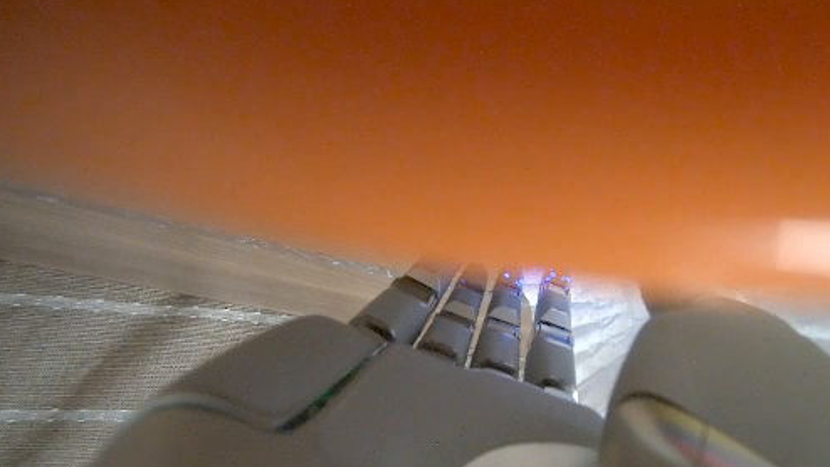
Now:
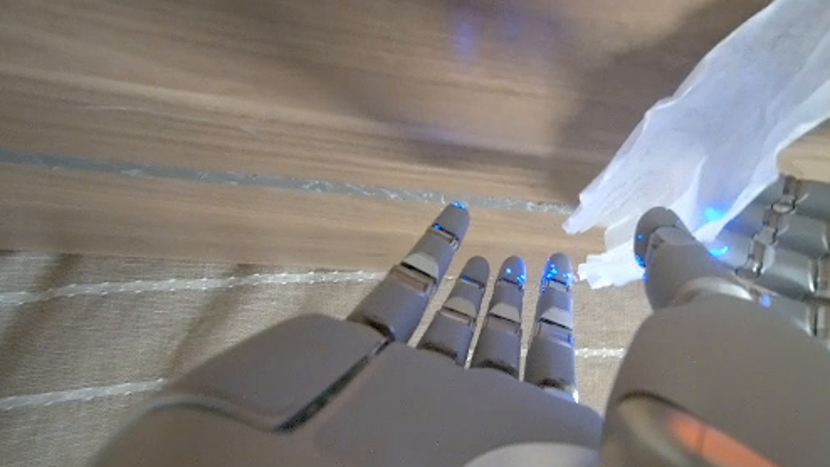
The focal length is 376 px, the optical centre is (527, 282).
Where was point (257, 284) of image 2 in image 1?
[195, 317]
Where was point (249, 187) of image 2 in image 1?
[179, 231]
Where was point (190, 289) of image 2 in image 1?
[118, 313]
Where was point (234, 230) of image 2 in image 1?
[169, 265]
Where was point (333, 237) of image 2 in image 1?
[277, 286]
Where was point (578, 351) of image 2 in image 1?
hidden
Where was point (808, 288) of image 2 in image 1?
hidden
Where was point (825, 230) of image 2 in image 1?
hidden
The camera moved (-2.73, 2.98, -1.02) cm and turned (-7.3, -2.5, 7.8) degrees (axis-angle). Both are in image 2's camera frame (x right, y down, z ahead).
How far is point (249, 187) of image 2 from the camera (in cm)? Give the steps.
Same point in image 1: (179, 231)
Lens distortion: small
Without the rotation = (179, 231) rotated by (7.3, 2.5, -7.8) degrees = (196, 230)
Parallax in x = 196 − 249 = -53 px
Pixels from centre = 196 − 527 = -331 px
Depth = (focal length × move right − pixels from centre × move ahead) ÷ parallax = (376 × (-2.73) − (-331) × (-1.02)) ÷ (-53) = (-1026.48 − 337.62) ÷ (-53) = -1364.1 ÷ (-53) = 25.7 cm
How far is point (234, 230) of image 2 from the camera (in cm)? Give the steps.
Same point in image 1: (169, 265)
Lens distortion: small
Without the rotation = (169, 265) rotated by (7.3, 2.5, -7.8) degrees = (195, 265)
Parallax in x = 195 − 234 = -39 px
Pixels from centre = 195 − 527 = -332 px
Depth = (focal length × move right − pixels from centre × move ahead) ÷ parallax = (376 × (-2.73) − (-332) × (-1.02)) ÷ (-39) = (-1026.48 − 338.64) ÷ (-39) = -1365.12 ÷ (-39) = 35.0 cm
